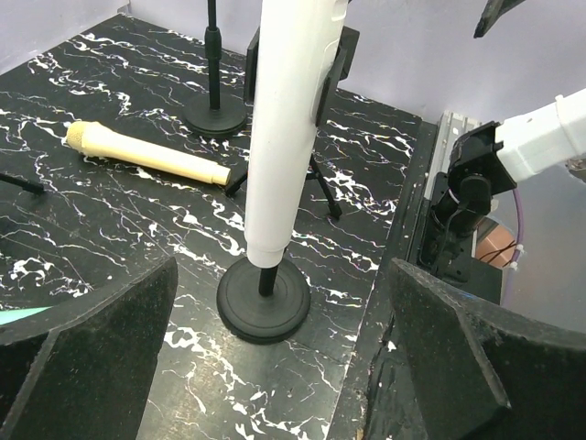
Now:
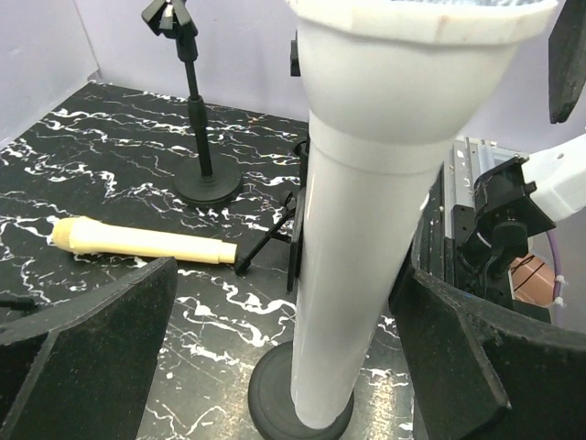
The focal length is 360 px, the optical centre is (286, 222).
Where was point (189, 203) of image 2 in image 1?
[194, 131]
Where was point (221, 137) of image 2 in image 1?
[233, 80]
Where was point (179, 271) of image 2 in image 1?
[175, 185]
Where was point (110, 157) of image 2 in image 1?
[128, 81]
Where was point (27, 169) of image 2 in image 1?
[51, 79]
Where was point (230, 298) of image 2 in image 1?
[216, 213]
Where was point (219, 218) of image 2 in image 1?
[219, 148]
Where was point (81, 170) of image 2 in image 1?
[100, 88]
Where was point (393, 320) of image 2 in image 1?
[359, 255]
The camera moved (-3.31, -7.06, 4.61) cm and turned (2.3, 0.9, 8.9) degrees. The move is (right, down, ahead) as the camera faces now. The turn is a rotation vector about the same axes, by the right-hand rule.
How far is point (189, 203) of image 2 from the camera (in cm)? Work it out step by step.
Match in image 1: (194, 131)
Lens distortion: small
Without the rotation = (194, 131) rotated by (-2.3, -0.9, -8.9) degrees = (177, 161)
Shift in y = 161 − 203 = -42 px
Pixels from centre = 161 − 222 = -61 px
Depth = (focal length × move down − pixels from centre × move ahead) / shift = (360 × (-7.06) − (-61) × 4.61) / (-42) = (-2541.6 − (-281.21)) / (-42) = -2260.39 / (-42) = 53.8 cm
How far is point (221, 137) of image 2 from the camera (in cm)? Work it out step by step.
Match in image 1: (233, 80)
Lens distortion: small
Without the rotation = (233, 80) rotated by (-2.3, -0.9, -8.9) degrees = (208, 106)
Shift in y = 106 − 137 = -31 px
Pixels from centre = 106 − 222 = -116 px
Depth = (focal length × move down − pixels from centre × move ahead) / shift = (360 × (-7.06) − (-116) × 4.61) / (-31) = (-2541.6 − (-534.76)) / (-31) = -2006.84 / (-31) = 64.7 cm
